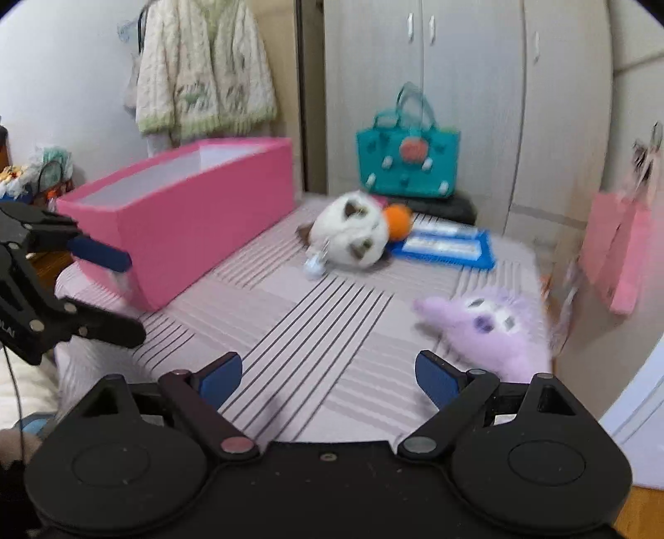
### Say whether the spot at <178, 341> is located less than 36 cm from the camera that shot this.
yes

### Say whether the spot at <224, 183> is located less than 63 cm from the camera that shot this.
yes

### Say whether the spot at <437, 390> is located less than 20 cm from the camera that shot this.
yes

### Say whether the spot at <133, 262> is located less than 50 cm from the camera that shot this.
yes

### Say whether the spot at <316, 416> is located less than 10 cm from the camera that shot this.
no

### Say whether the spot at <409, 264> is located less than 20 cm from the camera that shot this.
no

